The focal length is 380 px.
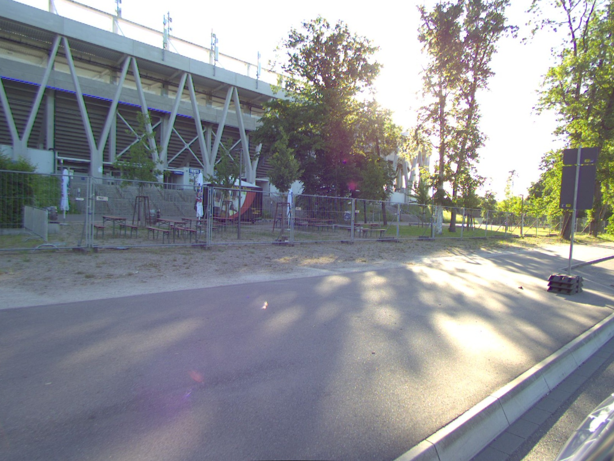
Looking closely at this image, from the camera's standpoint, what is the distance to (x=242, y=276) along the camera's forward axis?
7.83 m

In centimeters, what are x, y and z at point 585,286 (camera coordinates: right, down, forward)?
(622, 120, 876)

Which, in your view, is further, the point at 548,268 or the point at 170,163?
the point at 170,163

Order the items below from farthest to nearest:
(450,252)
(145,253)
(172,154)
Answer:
(172,154) > (450,252) > (145,253)

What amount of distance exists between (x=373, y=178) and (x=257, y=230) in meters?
11.0

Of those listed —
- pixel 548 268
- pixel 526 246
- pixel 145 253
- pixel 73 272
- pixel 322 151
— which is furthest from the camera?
pixel 322 151

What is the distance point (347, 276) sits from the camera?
844 centimetres

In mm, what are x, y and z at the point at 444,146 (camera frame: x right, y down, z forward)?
(10779, -6313, 30189)

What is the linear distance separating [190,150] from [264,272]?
2415 inches

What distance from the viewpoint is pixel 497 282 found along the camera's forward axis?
874cm

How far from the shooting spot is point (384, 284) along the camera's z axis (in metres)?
7.72

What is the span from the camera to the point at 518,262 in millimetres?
12893

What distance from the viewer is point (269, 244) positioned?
14733 mm

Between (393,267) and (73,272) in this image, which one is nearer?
(73,272)

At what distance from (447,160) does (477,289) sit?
93.8 ft

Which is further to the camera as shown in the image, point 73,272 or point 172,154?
point 172,154

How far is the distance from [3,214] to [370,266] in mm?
13016

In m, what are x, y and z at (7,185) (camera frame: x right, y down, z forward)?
(-10.78, -1.56, 13.36)

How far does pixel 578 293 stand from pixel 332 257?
19.8 feet

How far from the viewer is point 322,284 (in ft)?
24.2

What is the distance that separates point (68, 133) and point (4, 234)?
55.1m

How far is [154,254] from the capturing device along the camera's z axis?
33.6 feet

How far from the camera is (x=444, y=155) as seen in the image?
98.4ft
